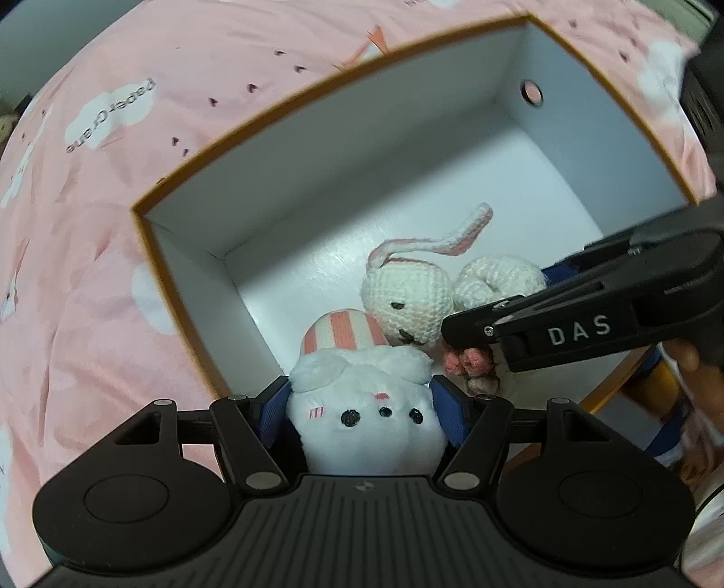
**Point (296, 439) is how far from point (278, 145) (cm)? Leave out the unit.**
15.2

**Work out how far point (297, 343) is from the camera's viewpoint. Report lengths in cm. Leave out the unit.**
24.6

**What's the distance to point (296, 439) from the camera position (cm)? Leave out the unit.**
11.9

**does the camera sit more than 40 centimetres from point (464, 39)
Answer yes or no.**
no

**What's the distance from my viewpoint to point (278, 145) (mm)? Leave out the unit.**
172

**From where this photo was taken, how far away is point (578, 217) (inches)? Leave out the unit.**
9.6

